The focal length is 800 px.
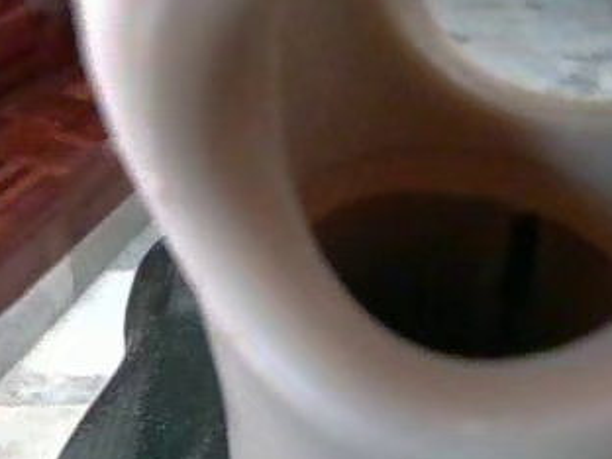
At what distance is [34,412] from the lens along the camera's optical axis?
105.7 centimetres

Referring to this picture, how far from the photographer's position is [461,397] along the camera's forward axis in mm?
48

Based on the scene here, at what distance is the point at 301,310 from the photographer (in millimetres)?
51

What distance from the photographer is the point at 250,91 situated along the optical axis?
0.177 feet

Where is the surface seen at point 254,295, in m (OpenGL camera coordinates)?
(-0.003, -0.004, -0.052)

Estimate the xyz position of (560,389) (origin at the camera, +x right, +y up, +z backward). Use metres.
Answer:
(0.016, -0.010, -0.050)

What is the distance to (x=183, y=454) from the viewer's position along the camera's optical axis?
5.9 centimetres

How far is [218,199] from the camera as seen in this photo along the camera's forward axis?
0.173 ft

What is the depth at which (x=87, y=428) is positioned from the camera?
7.1cm

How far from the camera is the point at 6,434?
1.024 m

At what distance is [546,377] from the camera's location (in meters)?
0.051
